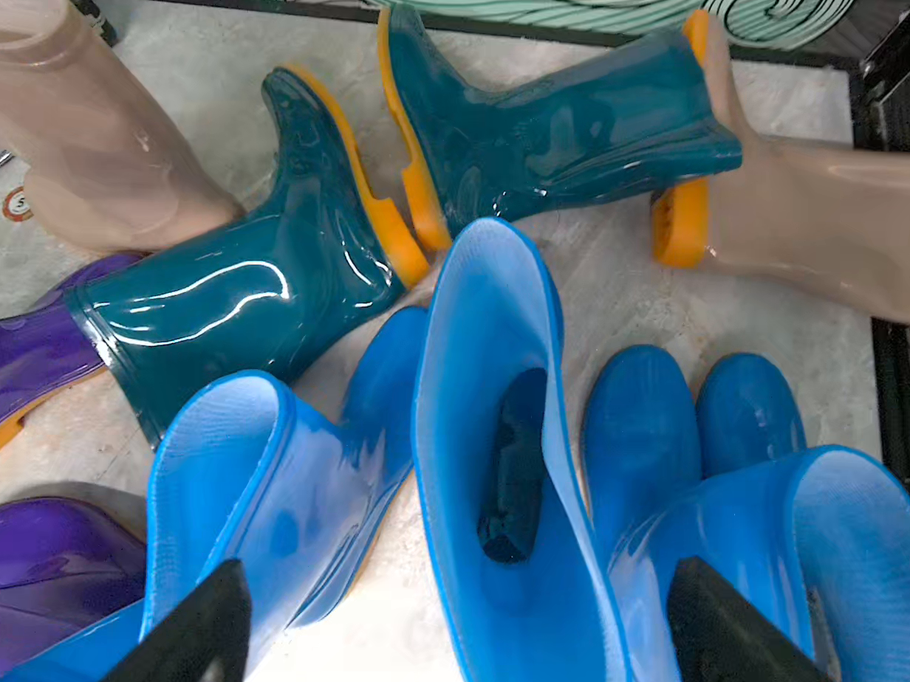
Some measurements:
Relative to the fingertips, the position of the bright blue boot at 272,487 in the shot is higher.
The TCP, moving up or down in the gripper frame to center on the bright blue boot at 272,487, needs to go 4.4 cm down.
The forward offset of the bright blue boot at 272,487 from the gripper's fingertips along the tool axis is 6.7 cm.
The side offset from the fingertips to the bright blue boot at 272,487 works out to 6.4 cm left.
